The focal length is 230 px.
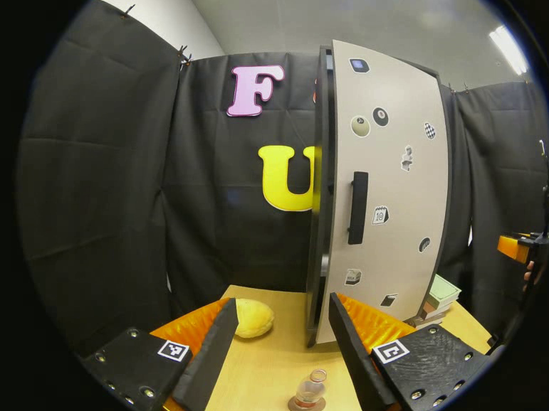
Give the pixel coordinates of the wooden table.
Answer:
(263, 367)

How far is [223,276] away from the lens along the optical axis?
3.373ft

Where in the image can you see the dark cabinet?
[322, 200]

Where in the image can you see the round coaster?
(318, 407)

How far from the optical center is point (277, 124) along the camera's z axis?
943 millimetres

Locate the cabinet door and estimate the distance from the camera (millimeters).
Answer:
(391, 186), 457 millimeters

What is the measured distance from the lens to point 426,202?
18.53 inches

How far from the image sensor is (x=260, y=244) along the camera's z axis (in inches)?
38.68

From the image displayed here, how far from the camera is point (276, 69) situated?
923 mm

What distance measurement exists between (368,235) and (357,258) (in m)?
0.064

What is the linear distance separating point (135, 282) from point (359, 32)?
2.544 meters

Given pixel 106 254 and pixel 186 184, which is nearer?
pixel 106 254

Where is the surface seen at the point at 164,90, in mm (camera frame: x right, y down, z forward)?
(-578, -657, 928)

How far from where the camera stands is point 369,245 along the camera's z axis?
1.529 feet

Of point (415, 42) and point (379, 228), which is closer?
point (379, 228)

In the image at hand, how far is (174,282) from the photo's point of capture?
1061 mm

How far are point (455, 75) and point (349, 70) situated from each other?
186.3 cm

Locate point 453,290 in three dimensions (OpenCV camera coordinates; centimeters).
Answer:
(66.4, 38.6, 59.9)

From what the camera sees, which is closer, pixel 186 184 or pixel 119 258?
pixel 119 258

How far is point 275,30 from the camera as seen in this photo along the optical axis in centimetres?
144.9

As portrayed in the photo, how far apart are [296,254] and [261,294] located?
0.262 meters
